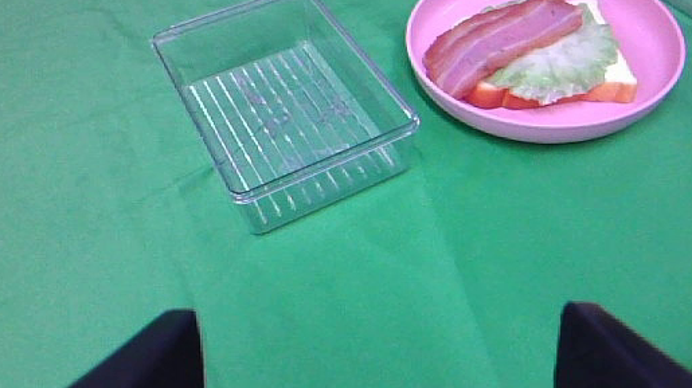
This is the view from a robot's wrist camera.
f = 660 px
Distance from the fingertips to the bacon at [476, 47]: 41 centimetres.
